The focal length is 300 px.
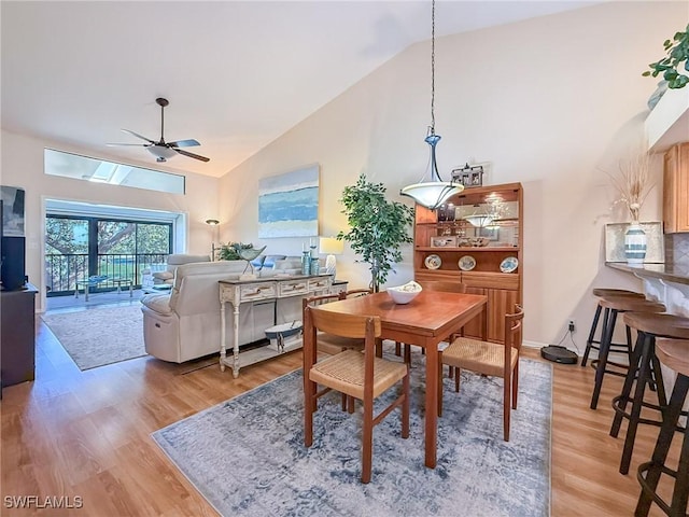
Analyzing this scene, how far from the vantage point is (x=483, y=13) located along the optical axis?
3531mm

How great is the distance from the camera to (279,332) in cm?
305

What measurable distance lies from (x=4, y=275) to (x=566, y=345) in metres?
5.46

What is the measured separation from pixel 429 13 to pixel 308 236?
380cm

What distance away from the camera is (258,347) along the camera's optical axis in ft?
10.8

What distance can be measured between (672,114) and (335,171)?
13.5ft

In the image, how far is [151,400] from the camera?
2223 mm

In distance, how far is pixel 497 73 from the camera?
3.70 meters

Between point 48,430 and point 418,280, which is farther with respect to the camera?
point 418,280

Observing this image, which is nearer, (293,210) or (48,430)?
(48,430)

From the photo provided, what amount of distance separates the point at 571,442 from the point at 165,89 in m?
5.90

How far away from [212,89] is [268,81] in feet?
2.80

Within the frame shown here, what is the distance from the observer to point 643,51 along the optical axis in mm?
2951

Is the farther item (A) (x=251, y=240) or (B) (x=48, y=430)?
(A) (x=251, y=240)

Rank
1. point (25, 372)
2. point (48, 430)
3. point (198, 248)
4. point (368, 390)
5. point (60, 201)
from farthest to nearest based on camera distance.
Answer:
point (198, 248) → point (60, 201) → point (25, 372) → point (48, 430) → point (368, 390)

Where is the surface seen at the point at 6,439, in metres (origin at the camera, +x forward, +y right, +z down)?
(1.72, -1.97, 1.06)

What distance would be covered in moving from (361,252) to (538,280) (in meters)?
2.23

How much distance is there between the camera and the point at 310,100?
208 inches

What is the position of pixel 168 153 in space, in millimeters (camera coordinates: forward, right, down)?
(4312, -2572, -1534)

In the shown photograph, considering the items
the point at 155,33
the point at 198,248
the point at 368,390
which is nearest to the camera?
the point at 368,390

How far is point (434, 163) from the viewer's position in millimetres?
2525

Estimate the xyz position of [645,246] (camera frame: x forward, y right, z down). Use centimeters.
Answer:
(279, 285, -12)

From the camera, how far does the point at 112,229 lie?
7.53 metres
